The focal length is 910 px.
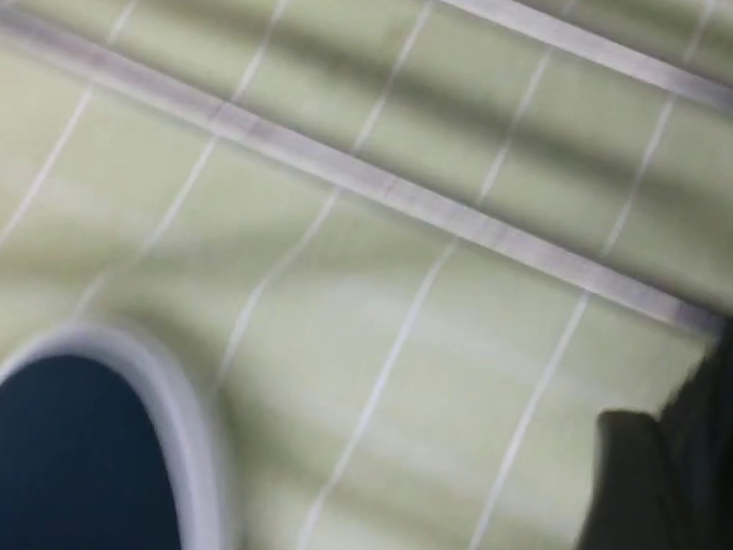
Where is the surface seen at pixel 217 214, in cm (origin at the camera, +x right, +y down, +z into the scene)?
(-5.0, -2.1, 31.7)

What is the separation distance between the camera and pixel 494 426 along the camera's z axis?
27.5 cm

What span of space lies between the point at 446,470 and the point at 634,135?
13.2cm

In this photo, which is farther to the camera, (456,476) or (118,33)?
(118,33)

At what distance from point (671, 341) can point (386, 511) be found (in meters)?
0.101

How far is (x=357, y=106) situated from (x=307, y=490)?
0.445 feet

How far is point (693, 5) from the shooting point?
0.323 metres

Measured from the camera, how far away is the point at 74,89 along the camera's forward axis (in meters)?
0.342

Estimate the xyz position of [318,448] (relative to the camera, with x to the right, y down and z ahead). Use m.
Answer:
(-0.014, 0.053, 0.279)

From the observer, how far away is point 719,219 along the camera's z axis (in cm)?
29.4

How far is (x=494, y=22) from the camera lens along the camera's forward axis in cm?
33.1

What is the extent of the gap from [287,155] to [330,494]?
0.389 feet

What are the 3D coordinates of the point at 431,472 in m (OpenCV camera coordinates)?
(0.019, 0.059, 0.274)

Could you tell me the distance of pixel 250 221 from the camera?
12.33 inches

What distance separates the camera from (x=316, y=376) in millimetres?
286

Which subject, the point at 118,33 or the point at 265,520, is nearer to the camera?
the point at 265,520

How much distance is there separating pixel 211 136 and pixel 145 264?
0.052m

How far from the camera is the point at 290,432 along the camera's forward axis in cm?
28.2

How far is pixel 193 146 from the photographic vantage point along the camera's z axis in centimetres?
33.0
